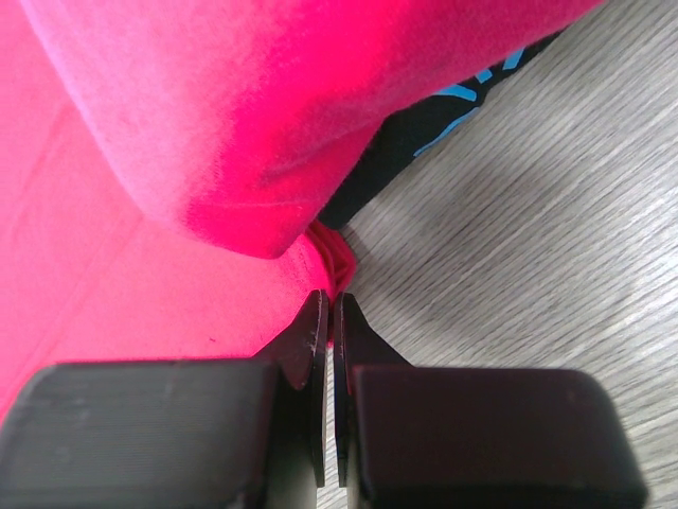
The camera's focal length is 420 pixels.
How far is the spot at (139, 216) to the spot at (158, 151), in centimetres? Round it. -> 17cm
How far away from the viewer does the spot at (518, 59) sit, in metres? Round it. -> 0.09m
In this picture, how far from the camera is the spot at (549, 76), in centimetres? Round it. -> 12cm
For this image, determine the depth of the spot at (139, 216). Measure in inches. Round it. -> 9in
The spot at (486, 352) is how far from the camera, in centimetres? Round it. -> 14cm
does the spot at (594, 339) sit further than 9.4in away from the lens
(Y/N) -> N
